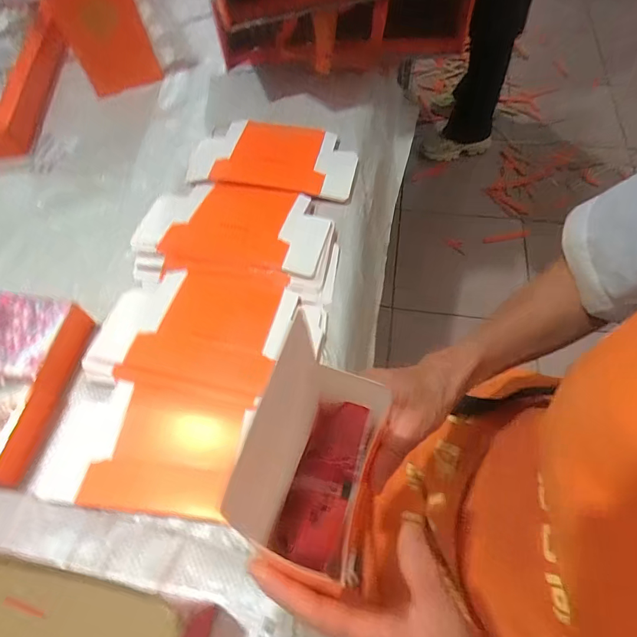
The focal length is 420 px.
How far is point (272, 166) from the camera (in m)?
0.629
